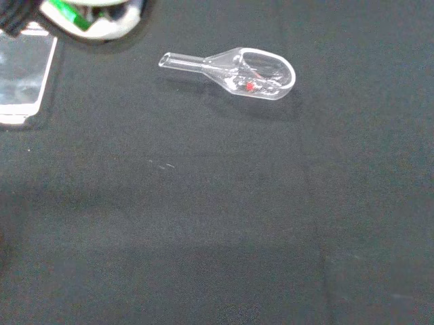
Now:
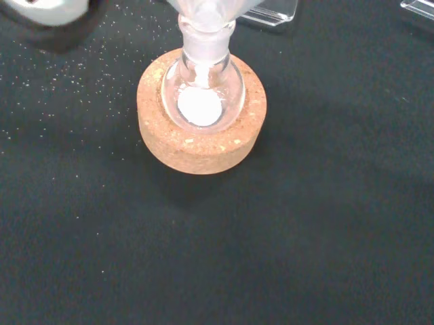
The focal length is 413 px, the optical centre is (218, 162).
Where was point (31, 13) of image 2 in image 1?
out of view
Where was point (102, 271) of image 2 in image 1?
out of view
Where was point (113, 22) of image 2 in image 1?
out of view
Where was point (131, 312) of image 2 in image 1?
out of view
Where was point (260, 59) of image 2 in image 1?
[4, 165]
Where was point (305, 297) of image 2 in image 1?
out of view
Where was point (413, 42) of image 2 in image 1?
[178, 99]
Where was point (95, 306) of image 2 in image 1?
out of view
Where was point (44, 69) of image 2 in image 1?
out of view
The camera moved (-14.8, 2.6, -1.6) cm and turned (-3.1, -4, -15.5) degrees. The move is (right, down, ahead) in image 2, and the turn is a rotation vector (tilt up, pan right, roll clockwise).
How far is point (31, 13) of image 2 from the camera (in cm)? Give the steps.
Same point in image 1: out of view, so can't triangulate
Depth by eye: about 29.4 cm
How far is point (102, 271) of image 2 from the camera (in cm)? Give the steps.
Same point in image 1: out of view, so can't triangulate
Depth by eye: about 22.5 cm
